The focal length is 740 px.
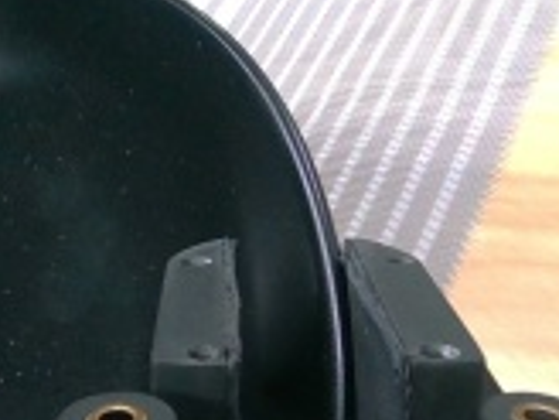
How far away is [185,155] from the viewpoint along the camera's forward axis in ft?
0.531

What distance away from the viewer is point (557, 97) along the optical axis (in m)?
0.249

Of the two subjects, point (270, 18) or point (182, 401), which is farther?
point (270, 18)

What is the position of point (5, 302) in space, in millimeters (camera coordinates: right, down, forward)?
(-67, 22, 175)

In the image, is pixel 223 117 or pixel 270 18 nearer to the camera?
pixel 223 117

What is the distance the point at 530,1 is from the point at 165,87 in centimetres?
17.2

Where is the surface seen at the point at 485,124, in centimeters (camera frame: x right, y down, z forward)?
(6.7, -2.8, 25.3)

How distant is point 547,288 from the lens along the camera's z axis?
0.206m

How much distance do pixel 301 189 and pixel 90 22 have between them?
0.089 meters

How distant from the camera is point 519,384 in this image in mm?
191

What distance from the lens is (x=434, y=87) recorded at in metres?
0.274

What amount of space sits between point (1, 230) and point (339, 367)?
119 mm

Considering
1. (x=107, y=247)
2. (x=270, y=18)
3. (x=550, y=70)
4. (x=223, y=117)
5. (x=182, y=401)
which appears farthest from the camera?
(x=270, y=18)

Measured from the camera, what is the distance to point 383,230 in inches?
9.45

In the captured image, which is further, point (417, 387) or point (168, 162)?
point (168, 162)

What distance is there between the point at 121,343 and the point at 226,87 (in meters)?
0.059

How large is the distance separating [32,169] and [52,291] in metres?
0.033

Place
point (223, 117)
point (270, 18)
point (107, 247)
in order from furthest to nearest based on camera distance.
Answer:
point (270, 18), point (107, 247), point (223, 117)

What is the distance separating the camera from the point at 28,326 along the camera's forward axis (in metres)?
0.171

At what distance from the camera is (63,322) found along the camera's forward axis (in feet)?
0.550

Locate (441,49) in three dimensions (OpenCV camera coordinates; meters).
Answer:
(0.059, -0.059, 0.285)

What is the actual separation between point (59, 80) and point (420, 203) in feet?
0.391

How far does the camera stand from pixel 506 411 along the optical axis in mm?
72
